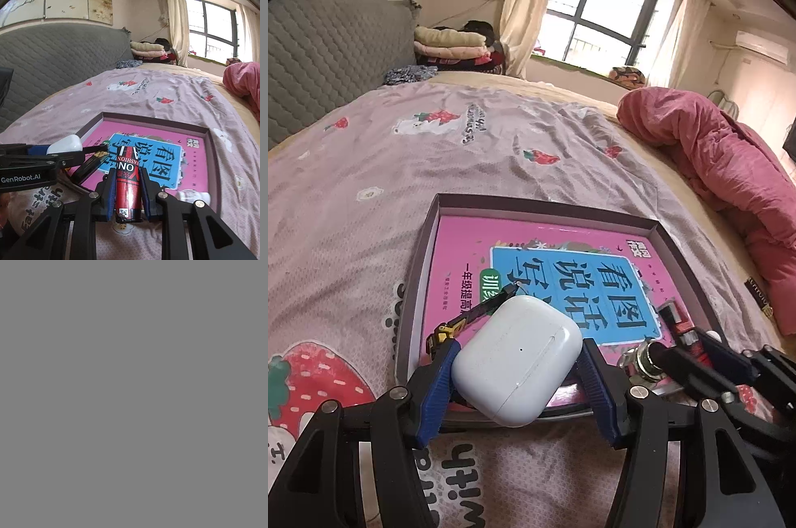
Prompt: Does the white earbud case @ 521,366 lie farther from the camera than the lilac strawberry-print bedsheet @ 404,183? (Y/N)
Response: N

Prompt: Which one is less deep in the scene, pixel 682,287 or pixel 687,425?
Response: pixel 687,425

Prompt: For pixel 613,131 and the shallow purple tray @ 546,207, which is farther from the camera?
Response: pixel 613,131

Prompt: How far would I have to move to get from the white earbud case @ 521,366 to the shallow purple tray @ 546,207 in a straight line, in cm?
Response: about 22.7 cm

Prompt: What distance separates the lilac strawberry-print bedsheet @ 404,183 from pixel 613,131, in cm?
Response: about 57.9 cm

